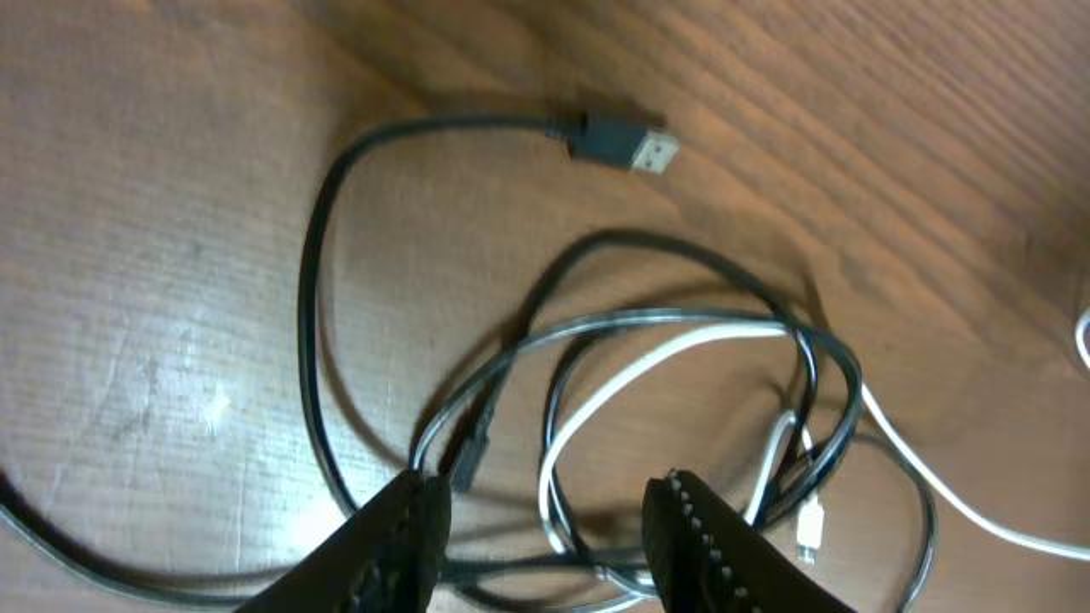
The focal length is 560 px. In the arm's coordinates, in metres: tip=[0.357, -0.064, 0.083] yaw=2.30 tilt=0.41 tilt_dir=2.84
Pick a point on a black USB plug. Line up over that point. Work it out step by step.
Black USB plug: at (617, 143)
Going straight down, the gripper lands at: (444, 344)
Offset right in the image ≈ 0.056 m
Offset up in the image ≈ 0.064 m
Image right, in the arm's axes = (cos(yaw), sin(yaw)) = (cos(2.30), sin(2.30)) = (-0.666, 0.746)
Image up, in the arm's axes = (-sin(yaw), cos(yaw)) = (-0.746, -0.666)
Move = offset right × image right + offset up × image up = 0.056 × (-0.666, 0.746) + 0.064 × (-0.746, -0.666) = (-0.085, -0.001) m
Target = tip + move = (0.357, -0.064) + (-0.085, -0.001) = (0.272, -0.065) m
Distance to move = √((-0.085)² + (-0.001)²) = 0.085 m
Lined up before the move (within 0.02 m)? 0.085 ≥ 0.02, so no
